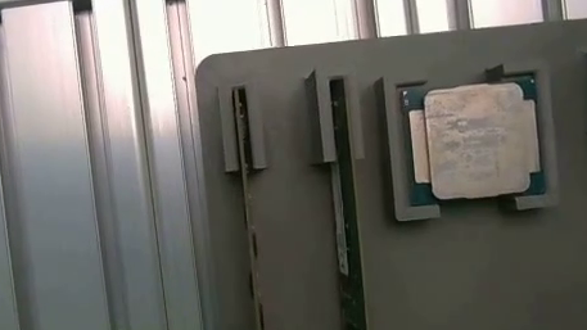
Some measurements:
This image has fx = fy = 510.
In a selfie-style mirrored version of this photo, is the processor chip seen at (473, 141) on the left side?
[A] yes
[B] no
A

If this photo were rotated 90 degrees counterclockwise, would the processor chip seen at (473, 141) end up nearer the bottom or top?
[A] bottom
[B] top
B

